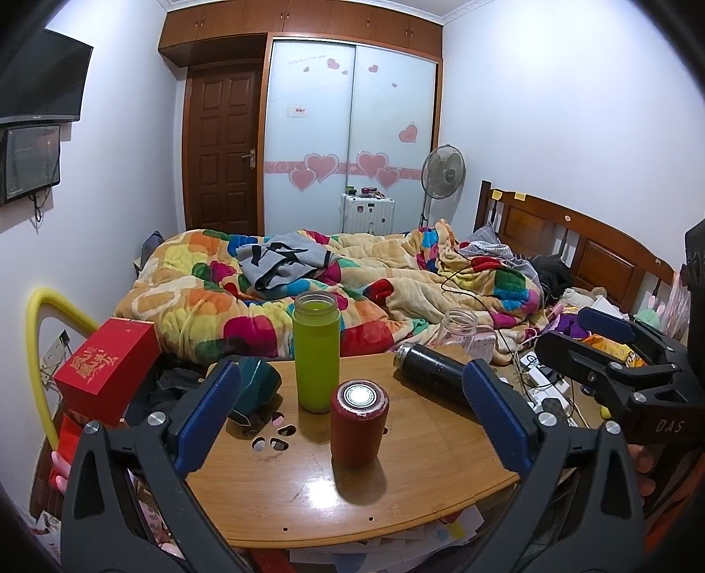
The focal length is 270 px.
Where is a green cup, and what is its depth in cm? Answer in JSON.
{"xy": [317, 351], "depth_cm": 33.2}
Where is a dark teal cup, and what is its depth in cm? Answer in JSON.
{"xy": [257, 388], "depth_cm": 34.4}
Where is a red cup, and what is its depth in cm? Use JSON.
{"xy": [359, 426], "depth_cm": 24.3}
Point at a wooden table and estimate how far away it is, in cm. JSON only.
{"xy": [308, 498], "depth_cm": 24.9}
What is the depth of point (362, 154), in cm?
213.4
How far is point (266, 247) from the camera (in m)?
0.965
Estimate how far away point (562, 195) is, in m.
1.071
